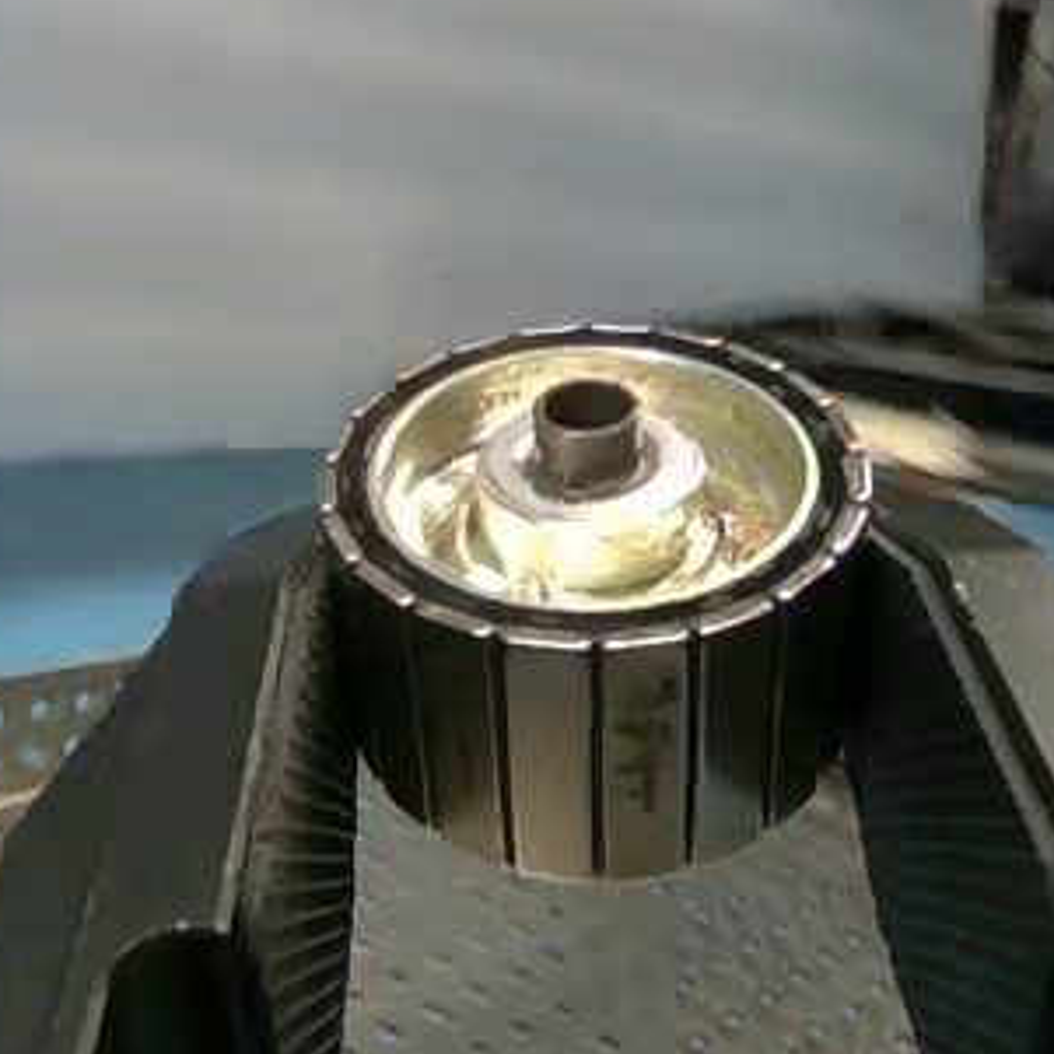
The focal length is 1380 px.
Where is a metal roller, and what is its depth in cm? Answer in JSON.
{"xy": [597, 527], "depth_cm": 8.5}
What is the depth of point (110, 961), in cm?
6.1
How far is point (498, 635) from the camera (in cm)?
7.9
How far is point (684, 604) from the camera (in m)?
0.081
